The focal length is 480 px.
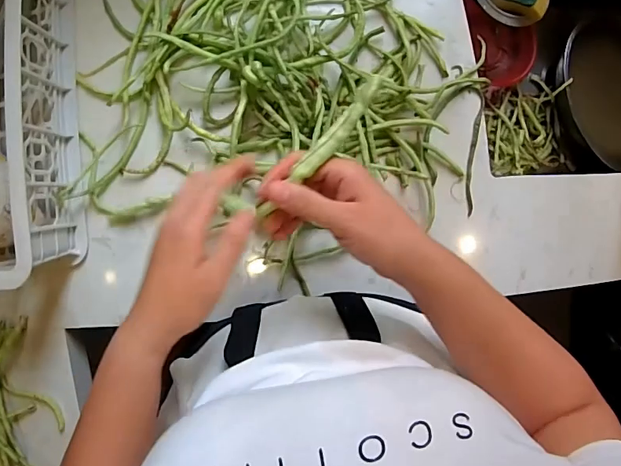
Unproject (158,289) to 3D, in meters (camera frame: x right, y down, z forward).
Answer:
(-0.111, 0.041, 0.340)

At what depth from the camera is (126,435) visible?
1.066 ft

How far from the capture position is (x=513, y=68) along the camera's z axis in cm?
75.8

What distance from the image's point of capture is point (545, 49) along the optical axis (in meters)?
0.812

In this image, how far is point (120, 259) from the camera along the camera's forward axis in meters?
0.555

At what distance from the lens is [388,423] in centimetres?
25.0

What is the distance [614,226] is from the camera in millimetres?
573

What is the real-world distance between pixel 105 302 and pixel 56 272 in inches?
3.06

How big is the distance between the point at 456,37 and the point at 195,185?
1.304 feet

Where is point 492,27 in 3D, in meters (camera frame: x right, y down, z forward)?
(0.333, -0.357, 0.753)

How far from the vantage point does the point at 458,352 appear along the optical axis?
0.380m

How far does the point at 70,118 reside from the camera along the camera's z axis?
1.735 ft

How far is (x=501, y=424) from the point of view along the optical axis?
0.244 meters

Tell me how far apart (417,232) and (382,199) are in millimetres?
37

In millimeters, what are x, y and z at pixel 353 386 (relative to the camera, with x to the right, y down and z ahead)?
(27, 90, 275)
